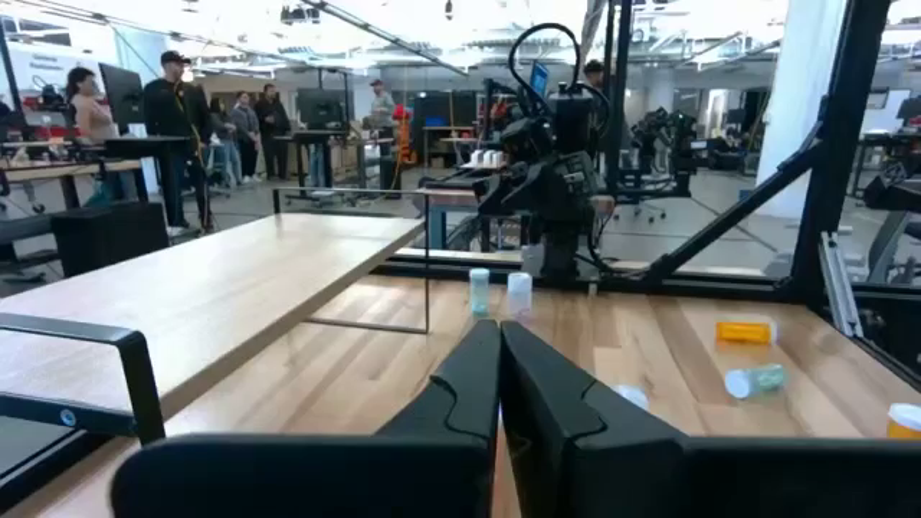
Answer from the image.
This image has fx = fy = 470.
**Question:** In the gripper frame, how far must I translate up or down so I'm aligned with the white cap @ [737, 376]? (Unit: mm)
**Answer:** 204 mm down

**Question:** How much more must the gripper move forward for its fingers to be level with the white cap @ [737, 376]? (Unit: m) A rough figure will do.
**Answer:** 0.29 m

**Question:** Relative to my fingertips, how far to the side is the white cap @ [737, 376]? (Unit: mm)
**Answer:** 257 mm to the right

